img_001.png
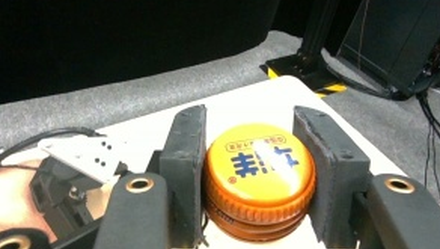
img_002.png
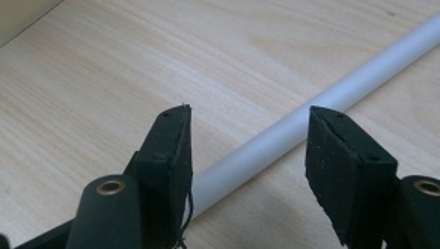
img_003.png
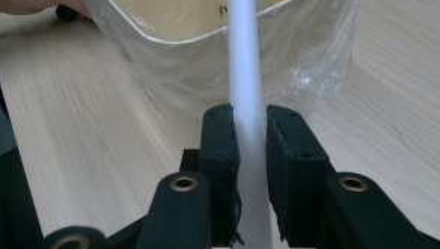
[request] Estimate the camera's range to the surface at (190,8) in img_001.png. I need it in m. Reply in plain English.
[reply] Along the camera's viewing axis, the surface at (190,8) in img_001.png is 1.27 m out.
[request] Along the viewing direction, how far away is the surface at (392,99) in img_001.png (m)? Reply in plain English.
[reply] The distance from the camera to the surface at (392,99) in img_001.png is 1.70 m.
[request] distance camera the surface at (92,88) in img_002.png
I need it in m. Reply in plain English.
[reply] The range from the camera to the surface at (92,88) in img_002.png is 0.15 m.
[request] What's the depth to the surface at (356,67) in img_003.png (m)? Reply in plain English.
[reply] By my estimate, the surface at (356,67) in img_003.png is 0.34 m from the camera.
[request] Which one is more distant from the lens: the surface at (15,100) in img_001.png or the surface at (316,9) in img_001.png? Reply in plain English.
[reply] Of the surface at (15,100) in img_001.png and the surface at (316,9) in img_001.png, the camera is farther from the surface at (316,9) in img_001.png.
